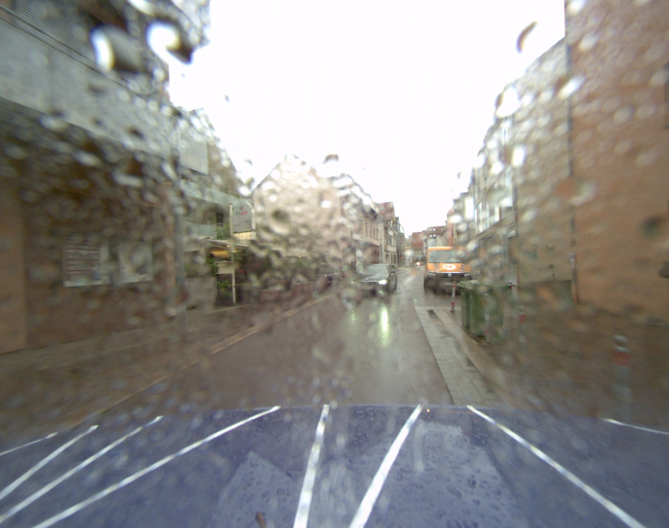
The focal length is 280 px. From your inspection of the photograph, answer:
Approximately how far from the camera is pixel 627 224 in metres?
7.05

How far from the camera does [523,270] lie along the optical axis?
42.9ft

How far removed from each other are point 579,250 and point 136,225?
488 inches

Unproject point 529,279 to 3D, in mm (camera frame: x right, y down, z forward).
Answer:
(8860, 697, 12984)

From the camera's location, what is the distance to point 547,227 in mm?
12725

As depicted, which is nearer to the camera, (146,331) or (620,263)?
(146,331)

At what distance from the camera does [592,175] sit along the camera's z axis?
8.08 m

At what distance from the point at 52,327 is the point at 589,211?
13.2 meters

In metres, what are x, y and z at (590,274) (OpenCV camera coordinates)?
(7.40, 0.30, 8.31)

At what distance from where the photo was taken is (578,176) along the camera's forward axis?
28.4 ft

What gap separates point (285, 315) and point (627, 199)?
9.50 metres

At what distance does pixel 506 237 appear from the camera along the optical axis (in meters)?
16.3

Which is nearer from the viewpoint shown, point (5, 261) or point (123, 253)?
point (5, 261)

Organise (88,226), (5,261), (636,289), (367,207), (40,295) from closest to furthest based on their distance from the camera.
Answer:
(5,261)
(40,295)
(88,226)
(636,289)
(367,207)

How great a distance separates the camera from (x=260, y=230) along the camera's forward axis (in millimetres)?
18091

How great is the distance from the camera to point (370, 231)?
103 feet

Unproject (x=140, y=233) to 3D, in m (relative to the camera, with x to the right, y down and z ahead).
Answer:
(-4.73, -0.75, 6.64)

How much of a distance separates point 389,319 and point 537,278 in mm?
9101

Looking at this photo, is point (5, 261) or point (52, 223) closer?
point (5, 261)

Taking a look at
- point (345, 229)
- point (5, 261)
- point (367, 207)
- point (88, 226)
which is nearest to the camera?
point (5, 261)

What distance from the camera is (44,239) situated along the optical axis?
4.86 m

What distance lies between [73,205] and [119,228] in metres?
0.95

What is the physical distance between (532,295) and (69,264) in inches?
637
